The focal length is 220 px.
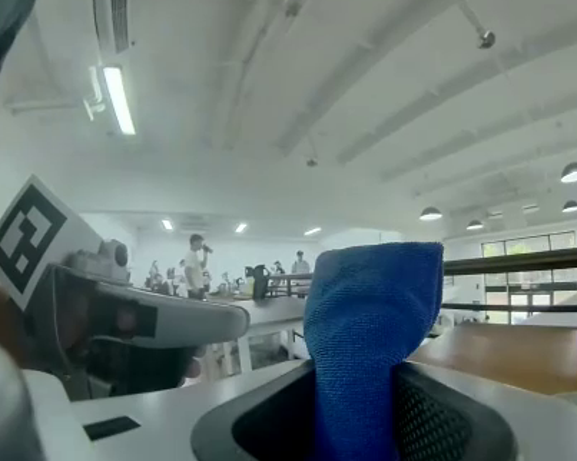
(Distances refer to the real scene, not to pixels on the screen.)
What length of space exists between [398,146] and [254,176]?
2888 mm

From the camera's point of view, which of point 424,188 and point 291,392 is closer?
point 291,392

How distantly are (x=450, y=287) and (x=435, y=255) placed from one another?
25.327 feet

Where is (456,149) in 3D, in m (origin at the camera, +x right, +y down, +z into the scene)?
(3.181, -1.738, 3.372)

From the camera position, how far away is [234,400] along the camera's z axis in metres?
0.06

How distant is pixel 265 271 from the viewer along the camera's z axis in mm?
2530

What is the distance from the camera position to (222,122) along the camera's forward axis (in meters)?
3.34

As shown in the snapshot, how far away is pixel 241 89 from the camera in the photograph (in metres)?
2.64

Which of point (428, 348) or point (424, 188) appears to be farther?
point (424, 188)

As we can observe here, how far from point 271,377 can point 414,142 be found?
470.2 cm

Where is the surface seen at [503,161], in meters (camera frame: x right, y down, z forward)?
(4.452, -1.708, 3.151)

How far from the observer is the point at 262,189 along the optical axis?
416.1 centimetres

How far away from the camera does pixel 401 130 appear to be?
136.12 inches

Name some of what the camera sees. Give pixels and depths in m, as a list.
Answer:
- cloth (368,362): 0.079 m

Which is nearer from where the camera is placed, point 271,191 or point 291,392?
point 291,392

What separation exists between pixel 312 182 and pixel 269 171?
0.90 metres

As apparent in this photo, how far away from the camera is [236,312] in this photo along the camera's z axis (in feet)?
0.49

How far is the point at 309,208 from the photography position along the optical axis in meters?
4.41
